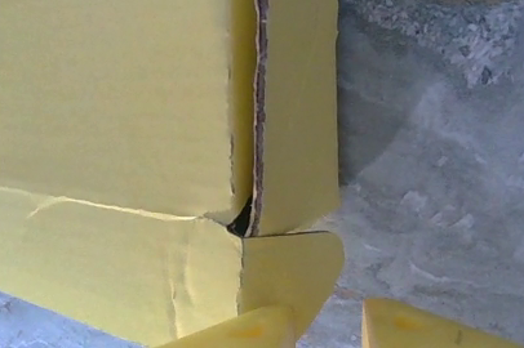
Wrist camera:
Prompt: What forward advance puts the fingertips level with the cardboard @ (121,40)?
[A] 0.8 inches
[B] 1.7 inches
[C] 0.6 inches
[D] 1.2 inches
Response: [D]

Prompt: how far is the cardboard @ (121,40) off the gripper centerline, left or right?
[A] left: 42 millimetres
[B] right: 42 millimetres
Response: [A]

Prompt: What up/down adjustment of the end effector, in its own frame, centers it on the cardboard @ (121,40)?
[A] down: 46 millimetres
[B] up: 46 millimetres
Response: [B]

